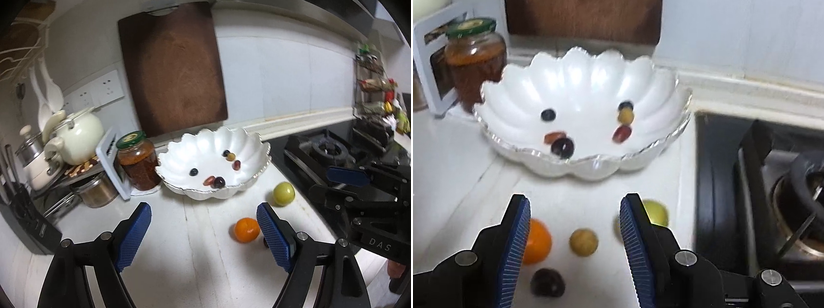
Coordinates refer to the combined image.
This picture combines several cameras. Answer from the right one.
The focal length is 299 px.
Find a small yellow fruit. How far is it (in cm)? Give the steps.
Position in the image: (583, 241)
Endpoints: (568, 242), (598, 242)
Apparent size = 598 − 568 = 30 px
Physical size ≈ 2.7 cm
Distance = focal length × physical size / apparent size = 299 × 2.7 / 30 = 26.9 cm
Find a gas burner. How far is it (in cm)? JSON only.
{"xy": [821, 200], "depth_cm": 22.7}
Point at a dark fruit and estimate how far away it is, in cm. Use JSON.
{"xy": [547, 282], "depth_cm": 21.9}
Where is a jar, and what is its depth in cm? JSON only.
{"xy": [474, 60], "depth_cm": 41.9}
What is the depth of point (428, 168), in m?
0.38
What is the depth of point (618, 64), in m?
0.49
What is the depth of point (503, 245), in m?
0.09
